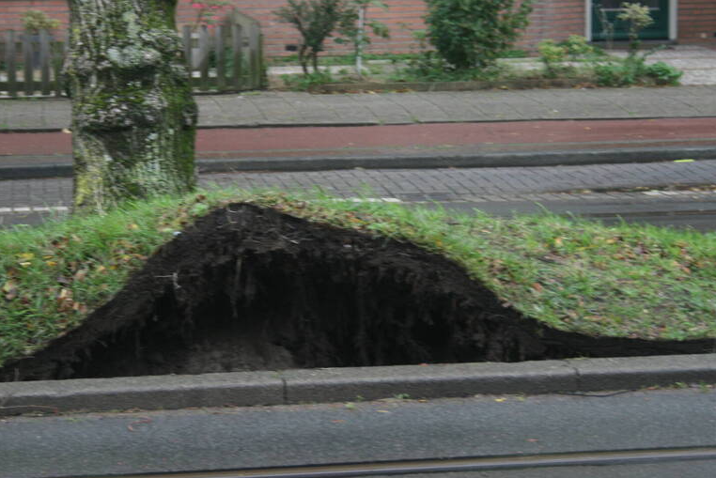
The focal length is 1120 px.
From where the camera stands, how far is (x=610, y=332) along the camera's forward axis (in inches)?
236

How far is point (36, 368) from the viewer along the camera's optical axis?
563 centimetres

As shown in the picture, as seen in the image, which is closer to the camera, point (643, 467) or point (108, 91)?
point (643, 467)

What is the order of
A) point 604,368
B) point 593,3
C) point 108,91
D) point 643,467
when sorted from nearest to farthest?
point 643,467, point 604,368, point 108,91, point 593,3

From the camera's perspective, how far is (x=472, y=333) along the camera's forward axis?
241 inches

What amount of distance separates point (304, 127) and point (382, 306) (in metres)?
9.03

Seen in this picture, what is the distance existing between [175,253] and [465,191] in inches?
246

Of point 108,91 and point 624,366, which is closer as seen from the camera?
point 624,366

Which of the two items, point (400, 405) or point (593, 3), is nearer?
point (400, 405)

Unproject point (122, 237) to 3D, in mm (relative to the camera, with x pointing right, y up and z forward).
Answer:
(-1280, 10, 6055)

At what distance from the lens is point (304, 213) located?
6.19 meters

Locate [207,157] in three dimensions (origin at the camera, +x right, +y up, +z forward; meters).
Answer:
(-1.75, 0.95, 12.97)

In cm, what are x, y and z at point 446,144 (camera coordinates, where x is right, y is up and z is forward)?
(110, 118, 1399)

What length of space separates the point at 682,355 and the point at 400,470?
2.02 metres

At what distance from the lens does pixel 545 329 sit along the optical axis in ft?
19.7

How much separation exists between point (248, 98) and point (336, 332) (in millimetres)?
10940

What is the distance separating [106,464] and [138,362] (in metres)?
1.36

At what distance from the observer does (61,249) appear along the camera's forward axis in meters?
6.05

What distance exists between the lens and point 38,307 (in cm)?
569

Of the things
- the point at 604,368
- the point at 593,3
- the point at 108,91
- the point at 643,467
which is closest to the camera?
the point at 643,467

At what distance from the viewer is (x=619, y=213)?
10673 millimetres

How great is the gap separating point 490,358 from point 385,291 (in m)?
0.68

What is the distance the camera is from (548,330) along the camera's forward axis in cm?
601
